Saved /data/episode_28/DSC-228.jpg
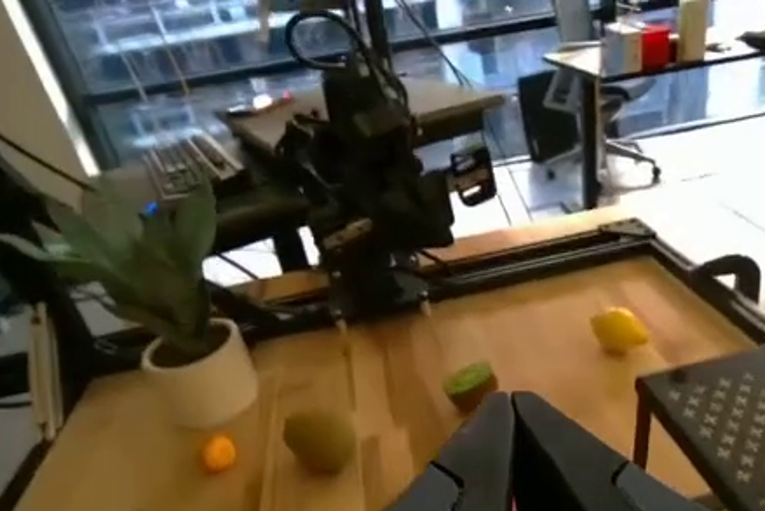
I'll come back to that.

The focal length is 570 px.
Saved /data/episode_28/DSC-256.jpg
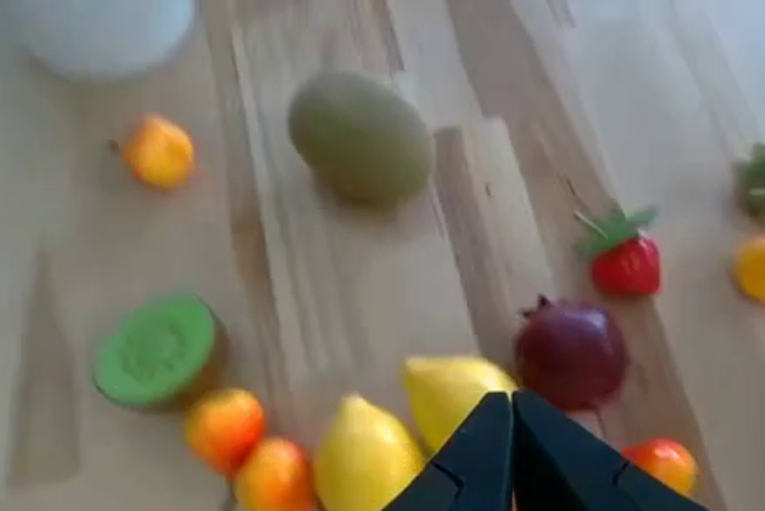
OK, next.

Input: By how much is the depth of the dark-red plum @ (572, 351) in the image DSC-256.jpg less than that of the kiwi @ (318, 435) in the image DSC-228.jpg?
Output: 10.2 inches
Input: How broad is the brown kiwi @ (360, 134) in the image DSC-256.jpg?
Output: 2.7 inches
